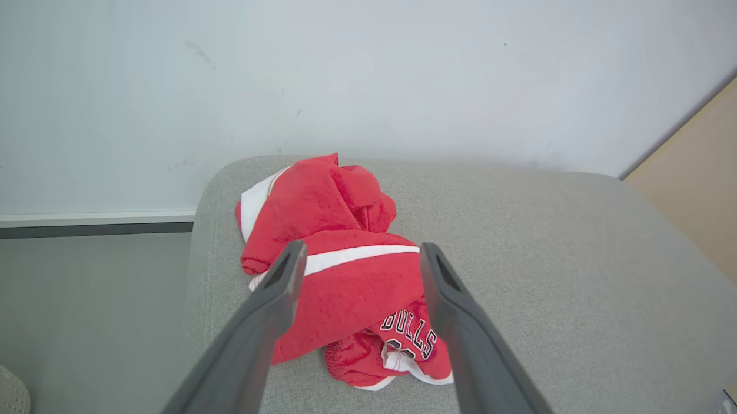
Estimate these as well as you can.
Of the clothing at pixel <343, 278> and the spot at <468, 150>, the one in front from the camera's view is the clothing at pixel <343, 278>.
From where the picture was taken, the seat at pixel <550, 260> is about 43.3 centimeters away.
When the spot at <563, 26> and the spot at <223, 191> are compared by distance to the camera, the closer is the spot at <223, 191>.
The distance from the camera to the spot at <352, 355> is 22.5 centimeters.
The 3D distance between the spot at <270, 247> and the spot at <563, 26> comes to 62.9 centimeters.
